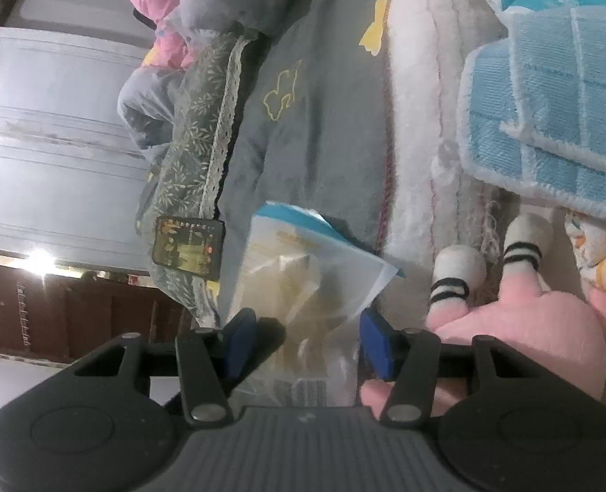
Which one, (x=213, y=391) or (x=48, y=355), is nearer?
(x=213, y=391)

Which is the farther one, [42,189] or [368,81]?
[42,189]

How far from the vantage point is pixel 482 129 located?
11.0cm

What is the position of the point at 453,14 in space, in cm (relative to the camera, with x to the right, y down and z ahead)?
(9.2, -14.2, 15.2)

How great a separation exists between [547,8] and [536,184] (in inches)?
4.29

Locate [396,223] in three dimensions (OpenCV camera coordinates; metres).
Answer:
(0.051, -0.012, 0.175)

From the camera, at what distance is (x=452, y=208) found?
159 mm

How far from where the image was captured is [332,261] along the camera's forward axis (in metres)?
0.172

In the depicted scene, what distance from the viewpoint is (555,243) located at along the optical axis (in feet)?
0.416

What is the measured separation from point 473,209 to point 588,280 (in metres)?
0.072

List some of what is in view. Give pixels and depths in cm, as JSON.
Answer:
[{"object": "pink plush toy", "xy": [524, 335], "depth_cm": 9.4}]

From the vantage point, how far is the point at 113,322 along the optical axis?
7.223 feet

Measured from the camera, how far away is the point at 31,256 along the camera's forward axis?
6.414 feet

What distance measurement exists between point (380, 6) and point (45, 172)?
269.4 centimetres

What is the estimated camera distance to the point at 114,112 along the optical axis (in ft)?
7.087

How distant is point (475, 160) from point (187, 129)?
445mm

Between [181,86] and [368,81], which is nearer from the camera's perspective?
[368,81]

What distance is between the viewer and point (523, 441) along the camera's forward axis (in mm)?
43
